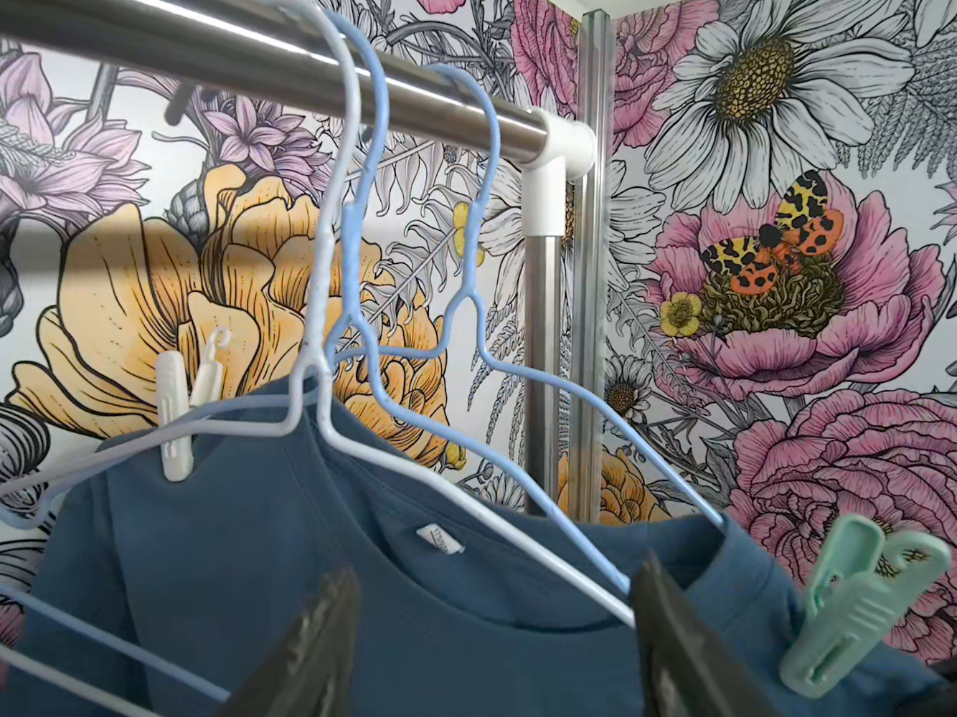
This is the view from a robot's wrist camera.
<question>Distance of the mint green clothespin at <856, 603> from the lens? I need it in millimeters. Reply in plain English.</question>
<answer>In camera coordinates, the mint green clothespin at <856, 603> has a depth of 139 millimeters.</answer>
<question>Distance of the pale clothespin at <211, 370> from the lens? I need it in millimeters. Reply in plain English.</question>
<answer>In camera coordinates, the pale clothespin at <211, 370> has a depth of 332 millimeters.</answer>
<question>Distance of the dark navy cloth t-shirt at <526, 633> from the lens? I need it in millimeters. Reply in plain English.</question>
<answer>In camera coordinates, the dark navy cloth t-shirt at <526, 633> has a depth of 191 millimeters.</answer>
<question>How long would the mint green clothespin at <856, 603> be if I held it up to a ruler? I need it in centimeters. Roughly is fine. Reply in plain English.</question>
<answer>Measured along its longest side, the mint green clothespin at <856, 603> is about 5 centimeters.</answer>
